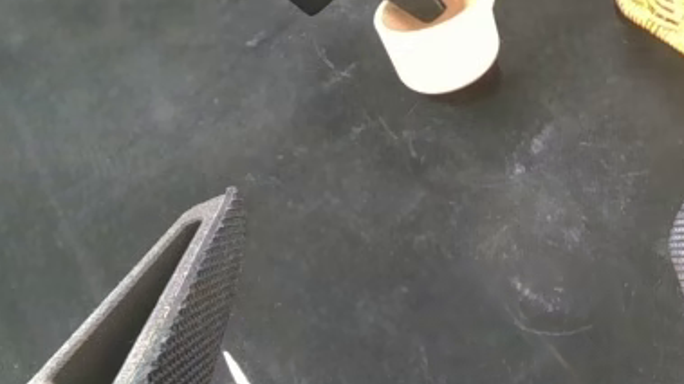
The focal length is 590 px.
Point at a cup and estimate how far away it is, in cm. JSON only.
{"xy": [444, 49], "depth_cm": 27.6}
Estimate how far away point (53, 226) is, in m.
0.33
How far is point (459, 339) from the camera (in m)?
0.26
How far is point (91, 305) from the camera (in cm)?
30.3
